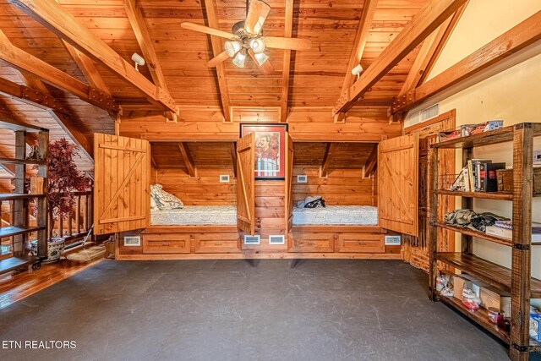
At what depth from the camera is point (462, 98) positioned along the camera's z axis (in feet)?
8.86

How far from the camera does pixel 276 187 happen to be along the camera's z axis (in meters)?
3.42

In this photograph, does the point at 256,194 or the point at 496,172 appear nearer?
the point at 496,172

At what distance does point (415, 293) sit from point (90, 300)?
3.63m

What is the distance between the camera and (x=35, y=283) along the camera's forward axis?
2779 mm

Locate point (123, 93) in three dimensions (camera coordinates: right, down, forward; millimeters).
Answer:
(-2363, -1403, 3641)

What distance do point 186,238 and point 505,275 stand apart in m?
3.89

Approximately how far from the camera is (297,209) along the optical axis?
4113 mm

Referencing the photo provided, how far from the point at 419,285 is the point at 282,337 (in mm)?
2010

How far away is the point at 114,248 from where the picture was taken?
3.85 meters

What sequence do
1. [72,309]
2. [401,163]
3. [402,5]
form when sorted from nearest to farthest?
[72,309] < [402,5] < [401,163]

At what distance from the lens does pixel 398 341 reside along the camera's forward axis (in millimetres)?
1827

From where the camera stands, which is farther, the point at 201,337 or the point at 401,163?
the point at 401,163

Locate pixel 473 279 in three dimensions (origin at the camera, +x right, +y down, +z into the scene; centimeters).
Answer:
(199, 97, 222)

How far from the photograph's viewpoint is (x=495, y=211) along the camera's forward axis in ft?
7.47

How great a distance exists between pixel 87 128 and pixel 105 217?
2.17 meters

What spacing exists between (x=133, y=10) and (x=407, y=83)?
378cm

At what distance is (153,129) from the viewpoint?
12.8ft

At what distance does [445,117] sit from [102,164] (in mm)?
4746

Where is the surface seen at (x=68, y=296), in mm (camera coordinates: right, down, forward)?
(-2260, 1293, 2521)

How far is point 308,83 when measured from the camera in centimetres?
358

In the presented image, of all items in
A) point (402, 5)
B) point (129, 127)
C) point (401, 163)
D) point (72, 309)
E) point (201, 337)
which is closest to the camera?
point (201, 337)

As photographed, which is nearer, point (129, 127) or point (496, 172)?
point (496, 172)
